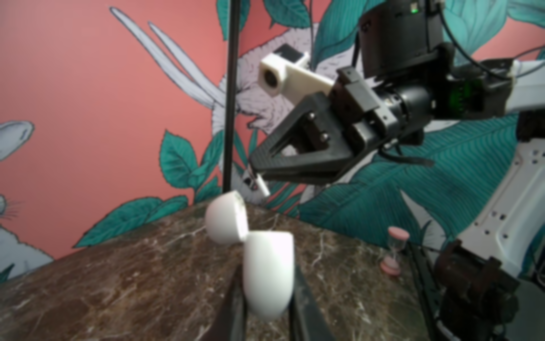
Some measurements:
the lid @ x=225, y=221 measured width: 18mm
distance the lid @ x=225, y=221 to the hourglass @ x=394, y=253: 558mm
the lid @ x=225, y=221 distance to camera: 78mm
